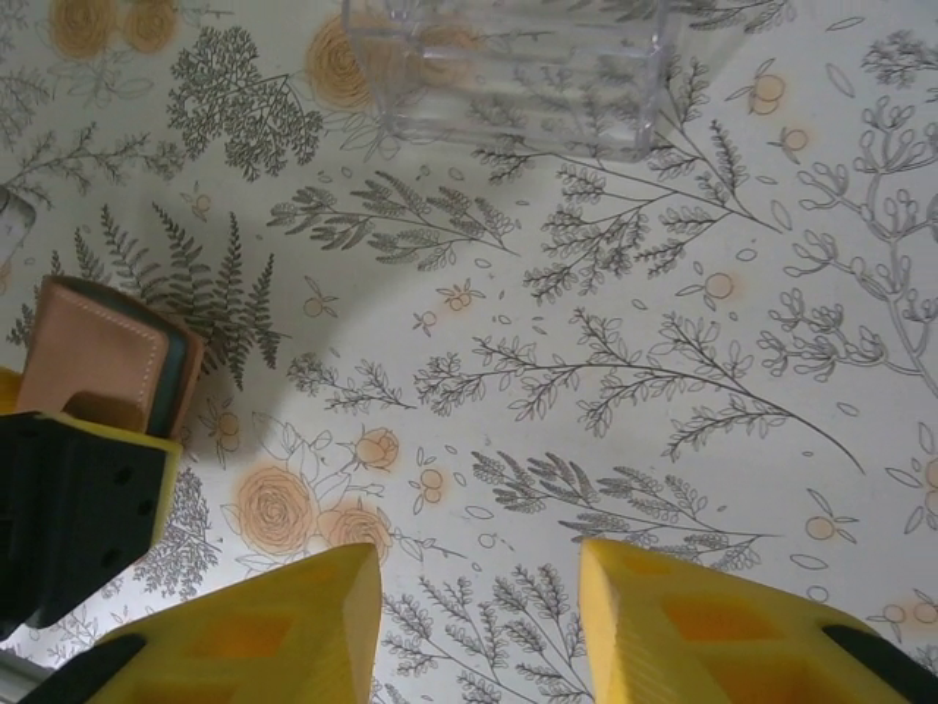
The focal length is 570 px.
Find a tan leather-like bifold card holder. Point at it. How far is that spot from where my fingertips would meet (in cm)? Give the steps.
Where the fingertips would meet: pixel (480, 569), depth ≈ 9.3 cm
Tan leather-like bifold card holder: pixel (109, 363), depth ≈ 21.1 cm
Ahead = object depth − fingertip depth = 21.1 − 9.3 = 11.8 cm
Right of the fingertips ≈ -13.7 cm
Down from the fingertips ≈ -3.1 cm
Straight-line distance = √(ahead² + right² + down²) = √(11.8² + (-13.7)² + (-3.1)²) = 18.3 cm
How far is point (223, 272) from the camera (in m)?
0.255
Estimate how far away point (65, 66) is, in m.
0.277
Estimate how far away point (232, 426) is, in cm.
25.5
